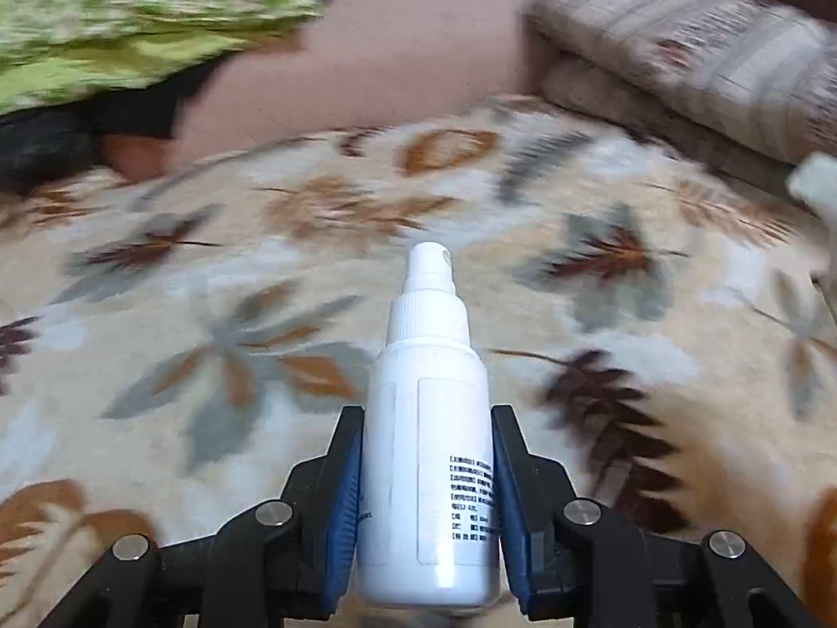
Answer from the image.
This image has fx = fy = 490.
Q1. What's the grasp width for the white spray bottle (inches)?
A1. 1.1 in.

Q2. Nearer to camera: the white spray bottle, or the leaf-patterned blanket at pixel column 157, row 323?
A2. The white spray bottle.

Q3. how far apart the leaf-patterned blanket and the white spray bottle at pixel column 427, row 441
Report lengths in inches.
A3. 9.8 in.

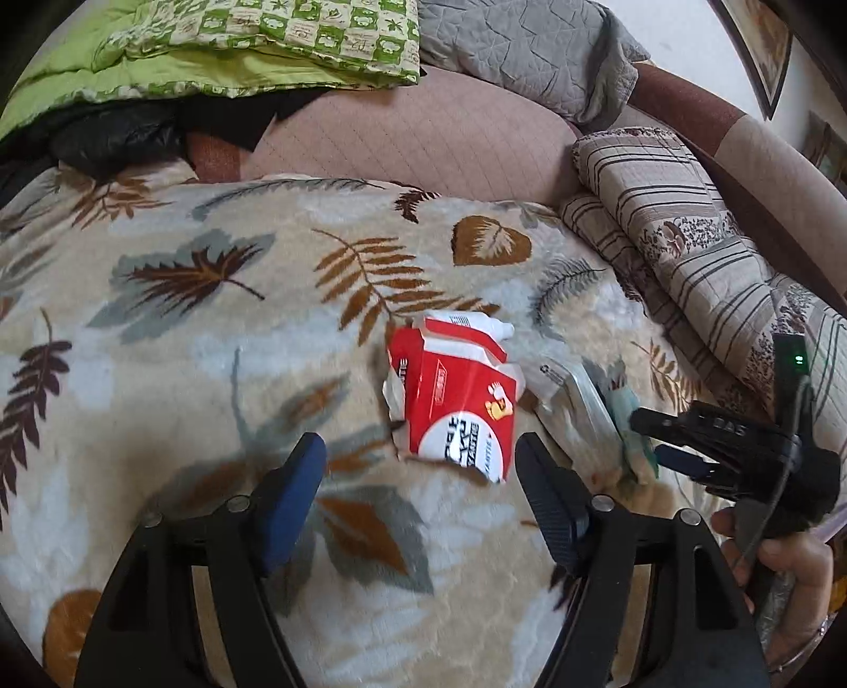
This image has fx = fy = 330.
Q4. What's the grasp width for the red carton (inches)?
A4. 3.3 in.

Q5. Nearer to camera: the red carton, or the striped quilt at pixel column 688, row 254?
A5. The red carton.

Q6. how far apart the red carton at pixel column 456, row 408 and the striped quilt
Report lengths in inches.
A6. 19.0 in.

